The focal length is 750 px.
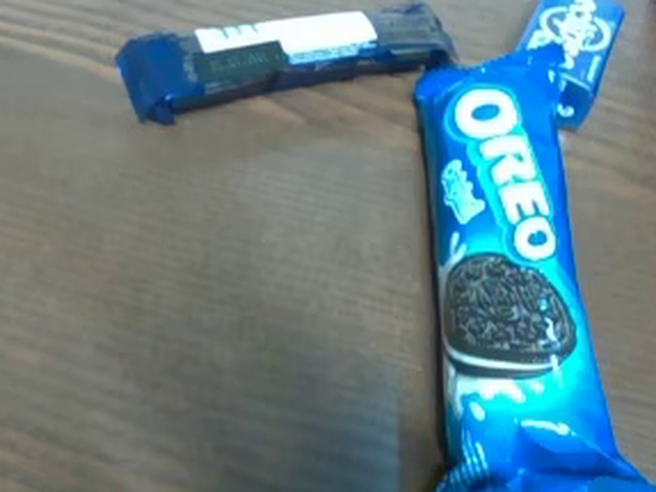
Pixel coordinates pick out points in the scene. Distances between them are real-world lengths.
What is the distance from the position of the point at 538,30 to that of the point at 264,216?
154 millimetres

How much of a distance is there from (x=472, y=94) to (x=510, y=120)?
23 mm

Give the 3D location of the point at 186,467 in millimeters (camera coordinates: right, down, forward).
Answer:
(-41, 63, 206)

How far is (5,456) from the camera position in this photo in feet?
0.652

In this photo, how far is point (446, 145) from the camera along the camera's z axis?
273 millimetres

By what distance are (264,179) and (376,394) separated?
96mm

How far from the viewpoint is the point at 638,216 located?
30.4cm

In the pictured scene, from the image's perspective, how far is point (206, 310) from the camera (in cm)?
24.1

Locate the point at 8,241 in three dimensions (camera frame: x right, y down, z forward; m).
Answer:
(-0.109, -0.002, 0.245)

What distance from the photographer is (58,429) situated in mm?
207

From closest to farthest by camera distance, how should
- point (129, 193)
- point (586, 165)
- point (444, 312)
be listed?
point (444, 312) → point (129, 193) → point (586, 165)

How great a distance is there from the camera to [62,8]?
330 millimetres

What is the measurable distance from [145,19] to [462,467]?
9.56 inches

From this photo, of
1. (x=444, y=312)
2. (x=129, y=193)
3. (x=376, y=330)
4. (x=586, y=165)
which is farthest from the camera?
(x=586, y=165)

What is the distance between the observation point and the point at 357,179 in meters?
0.291

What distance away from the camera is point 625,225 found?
29.9 centimetres

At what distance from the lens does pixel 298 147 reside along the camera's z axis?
0.297m

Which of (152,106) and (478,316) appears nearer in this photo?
(478,316)

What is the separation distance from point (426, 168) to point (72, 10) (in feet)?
0.567

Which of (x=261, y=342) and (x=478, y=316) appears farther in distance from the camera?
(x=261, y=342)

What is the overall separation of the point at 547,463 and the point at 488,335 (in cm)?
3.7

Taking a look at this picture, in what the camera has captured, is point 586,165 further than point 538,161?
Yes

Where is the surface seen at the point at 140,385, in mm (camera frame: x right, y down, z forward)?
(-57, 42, 220)
